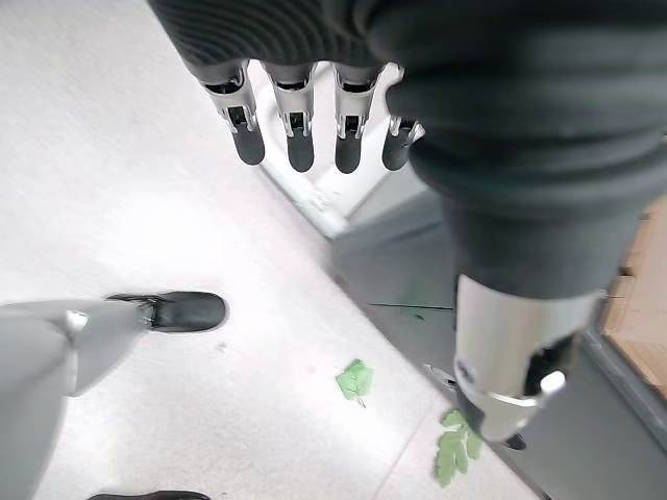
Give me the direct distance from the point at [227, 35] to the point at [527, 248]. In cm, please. Approximately 8.2 cm
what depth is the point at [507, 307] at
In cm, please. Approximately 7.6 cm
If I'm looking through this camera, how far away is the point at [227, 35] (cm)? Approximately 7.7 cm
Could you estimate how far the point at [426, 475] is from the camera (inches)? Approximately 26.4 in
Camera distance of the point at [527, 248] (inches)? Approximately 2.5 in
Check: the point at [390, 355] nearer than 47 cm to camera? No
